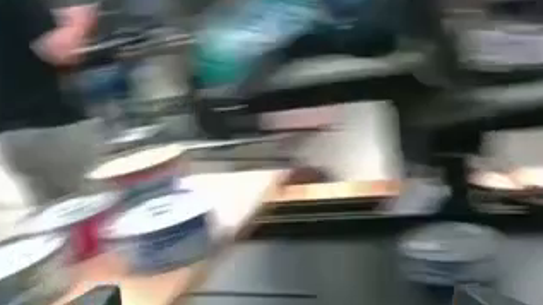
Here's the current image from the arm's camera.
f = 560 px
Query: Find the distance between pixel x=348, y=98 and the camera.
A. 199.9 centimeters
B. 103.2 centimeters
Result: B
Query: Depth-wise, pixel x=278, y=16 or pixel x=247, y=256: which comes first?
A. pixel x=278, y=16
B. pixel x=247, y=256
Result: A
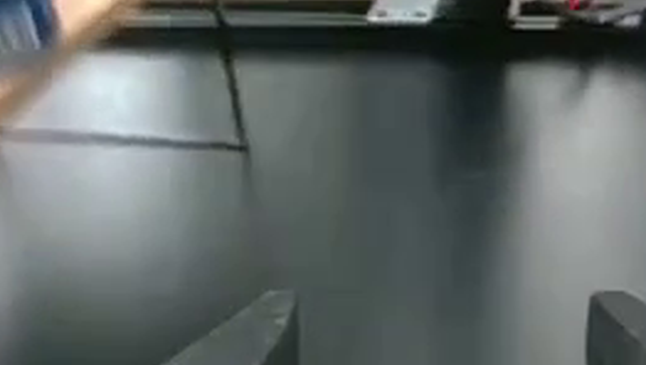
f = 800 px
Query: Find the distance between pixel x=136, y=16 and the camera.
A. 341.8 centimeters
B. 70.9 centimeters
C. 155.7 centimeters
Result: B
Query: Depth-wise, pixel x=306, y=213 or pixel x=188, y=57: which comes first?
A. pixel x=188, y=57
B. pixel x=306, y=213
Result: B
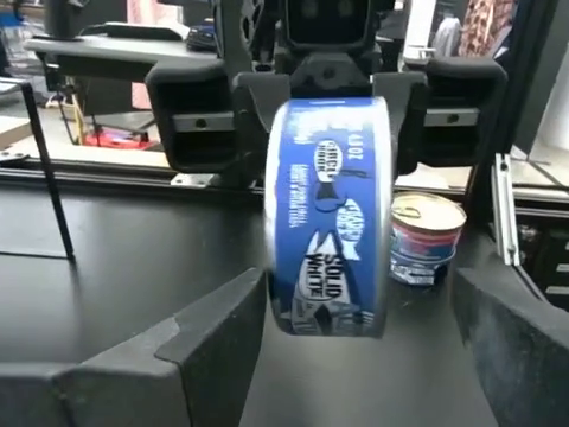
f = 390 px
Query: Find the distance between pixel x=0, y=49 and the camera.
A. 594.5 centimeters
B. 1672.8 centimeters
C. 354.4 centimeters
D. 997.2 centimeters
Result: C
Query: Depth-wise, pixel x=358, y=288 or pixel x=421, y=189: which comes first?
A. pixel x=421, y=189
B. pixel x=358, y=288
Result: B
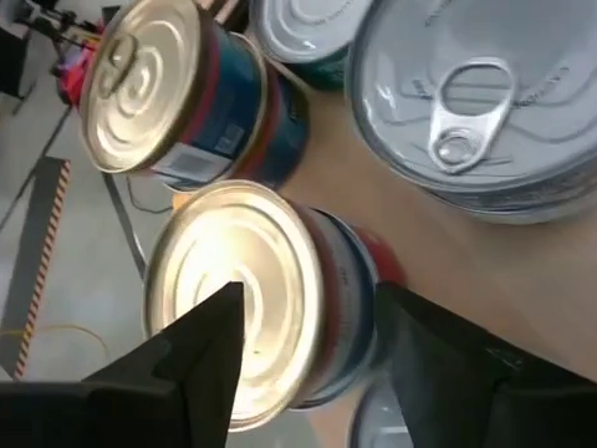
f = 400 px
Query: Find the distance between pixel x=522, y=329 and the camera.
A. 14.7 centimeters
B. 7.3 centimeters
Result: A
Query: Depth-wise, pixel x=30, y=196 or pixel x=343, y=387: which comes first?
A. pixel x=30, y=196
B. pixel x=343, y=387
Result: B
